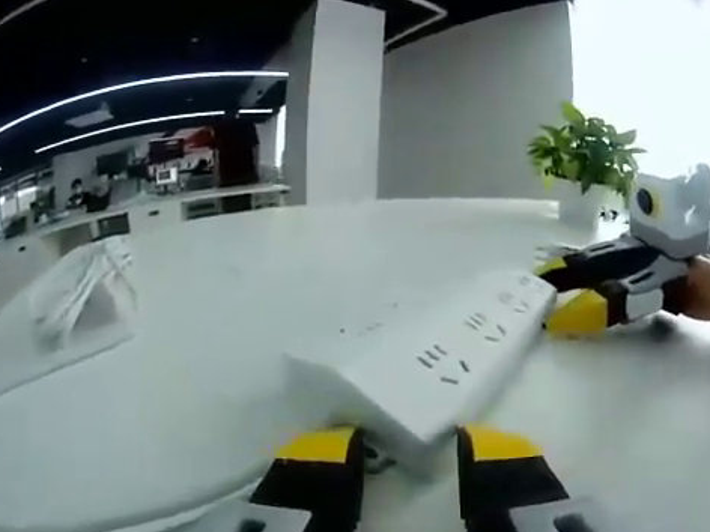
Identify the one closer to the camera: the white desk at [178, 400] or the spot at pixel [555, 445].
the spot at pixel [555, 445]

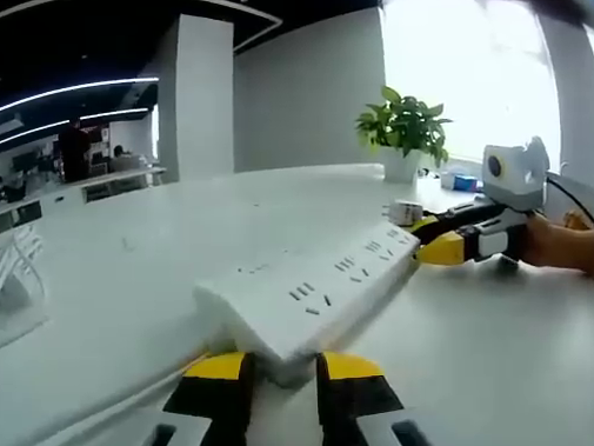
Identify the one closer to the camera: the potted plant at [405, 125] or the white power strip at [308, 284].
the white power strip

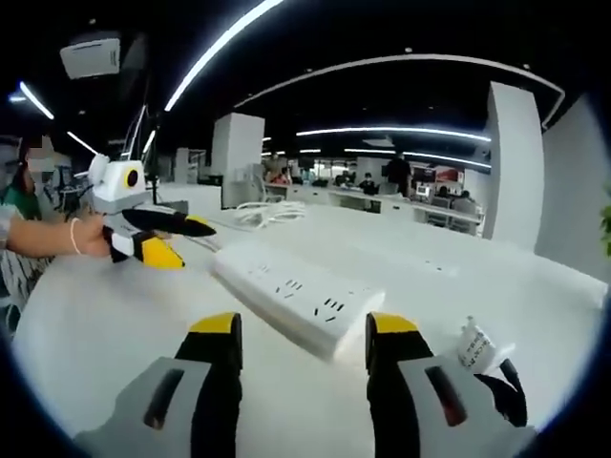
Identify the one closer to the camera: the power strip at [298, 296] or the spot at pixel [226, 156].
the power strip at [298, 296]

